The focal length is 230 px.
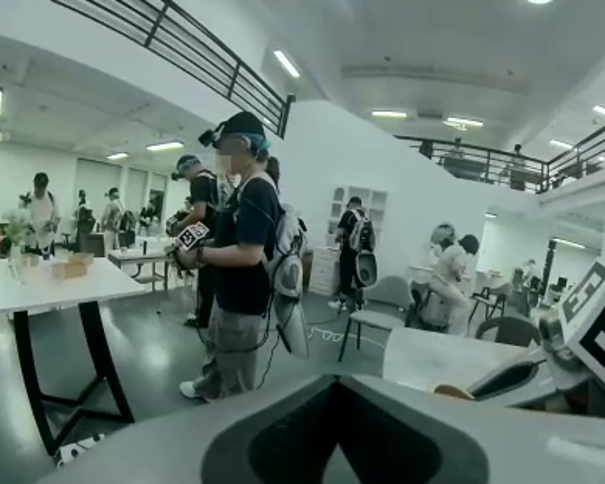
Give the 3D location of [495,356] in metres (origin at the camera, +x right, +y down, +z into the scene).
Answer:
(0.701, 0.414, 0.631)

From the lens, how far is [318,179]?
4.225 m

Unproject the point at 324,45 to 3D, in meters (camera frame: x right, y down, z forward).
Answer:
(0.430, -5.034, 5.111)

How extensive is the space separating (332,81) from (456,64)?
10.917 feet

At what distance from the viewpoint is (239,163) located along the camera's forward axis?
1025mm

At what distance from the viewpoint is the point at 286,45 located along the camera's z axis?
436.6cm

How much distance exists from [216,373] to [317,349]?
1.054 metres

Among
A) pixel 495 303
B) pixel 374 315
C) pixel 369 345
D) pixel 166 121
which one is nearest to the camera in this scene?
pixel 374 315

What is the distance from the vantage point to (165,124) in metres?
3.436

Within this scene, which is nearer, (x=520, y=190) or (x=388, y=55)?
(x=520, y=190)

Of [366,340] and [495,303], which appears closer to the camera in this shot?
[366,340]

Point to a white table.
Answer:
[53, 287]

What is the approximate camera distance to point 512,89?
4.078m

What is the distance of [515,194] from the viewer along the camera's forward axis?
380.8cm

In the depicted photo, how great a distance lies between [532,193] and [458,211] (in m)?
2.497

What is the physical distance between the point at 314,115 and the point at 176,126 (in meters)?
2.511

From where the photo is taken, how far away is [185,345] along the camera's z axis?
5.732 ft

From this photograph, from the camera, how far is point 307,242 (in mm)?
4218
